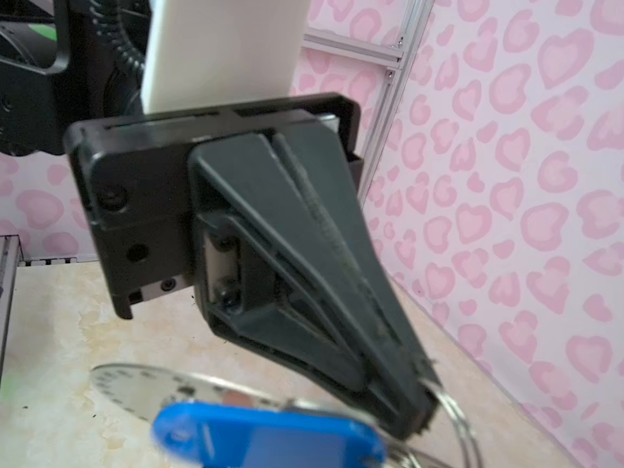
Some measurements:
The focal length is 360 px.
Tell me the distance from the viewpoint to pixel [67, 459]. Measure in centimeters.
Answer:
35.1 centimeters
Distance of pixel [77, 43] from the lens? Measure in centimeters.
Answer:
16.5 centimeters
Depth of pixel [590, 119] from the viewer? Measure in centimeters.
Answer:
56.8 centimeters
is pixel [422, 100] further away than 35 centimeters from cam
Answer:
yes
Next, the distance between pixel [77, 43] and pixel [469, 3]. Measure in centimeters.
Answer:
75.0 centimeters
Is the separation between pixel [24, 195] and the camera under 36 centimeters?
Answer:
no
